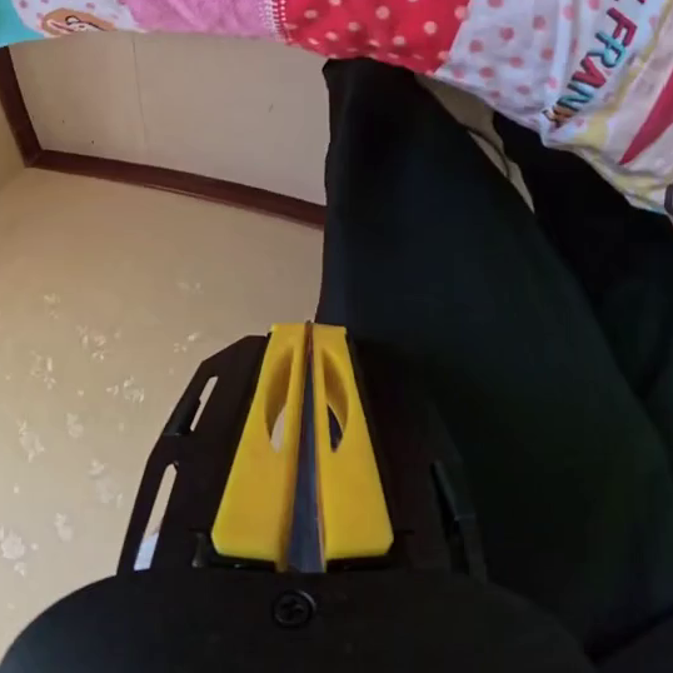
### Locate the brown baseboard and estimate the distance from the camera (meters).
<179, 183>, 1.08 m

